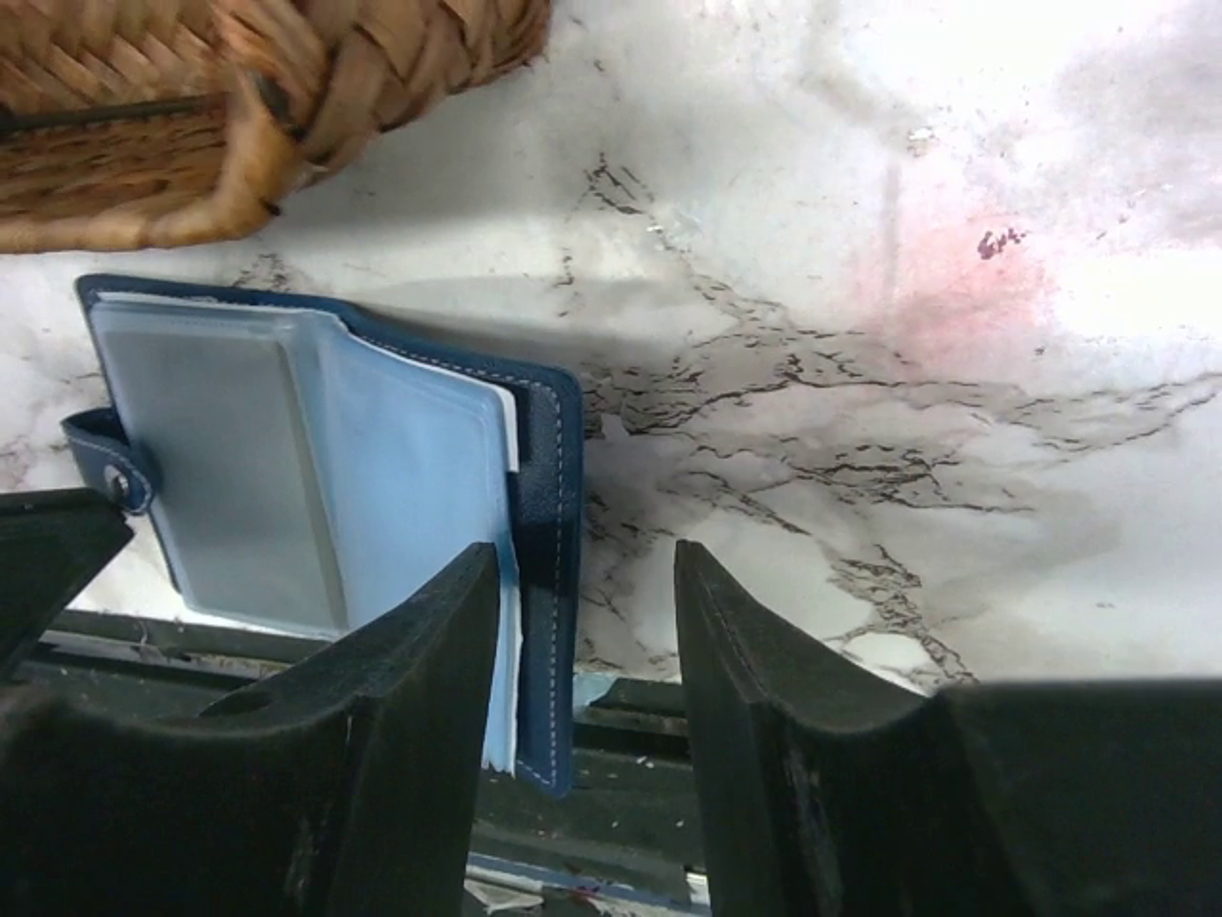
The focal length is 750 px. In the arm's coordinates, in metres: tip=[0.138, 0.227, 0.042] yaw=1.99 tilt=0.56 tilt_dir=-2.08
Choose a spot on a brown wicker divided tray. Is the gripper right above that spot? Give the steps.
Brown wicker divided tray: pixel (163, 119)
Going straight down, the gripper lands at: (634, 496)
Offset right in the image: about -0.103 m
Offset up in the image: about 0.082 m
Image right, in the arm's axes = (cos(yaw), sin(yaw)) = (cos(1.99), sin(1.99)) = (-0.407, 0.913)
Image up, in the arm's axes = (-sin(yaw), cos(yaw)) = (-0.913, -0.407)
Move = offset right * image right + offset up * image up = -0.103 * (-0.407, 0.913) + 0.082 * (-0.913, -0.407) = (-0.033, -0.127) m
Goal = tip + move = (0.138, 0.227) + (-0.033, -0.127) = (0.105, 0.100) m
Distance to move = sqrt((-0.033)^2 + (-0.127)^2) = 0.131 m
Lined up (within 0.02 m)? 0.131 >= 0.02, so no
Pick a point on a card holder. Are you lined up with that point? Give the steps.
Card holder: pixel (371, 419)
Going straight down, the gripper lands at: (634, 496)
Offset right in the image: about -0.060 m
Offset up in the image: about 0.018 m
Image right, in the arm's axes = (cos(yaw), sin(yaw)) = (cos(1.99), sin(1.99)) = (-0.407, 0.913)
Image up, in the arm's axes = (-sin(yaw), cos(yaw)) = (-0.913, -0.407)
Move = offset right * image right + offset up * image up = -0.060 * (-0.407, 0.913) + 0.018 * (-0.913, -0.407) = (0.008, -0.062) m
Goal = tip + move = (0.138, 0.227) + (0.008, -0.062) = (0.146, 0.165) m
Distance to move = sqrt(0.008^2 + (-0.062)^2) = 0.063 m
Lined up (within 0.02 m)? 0.063 >= 0.02, so no
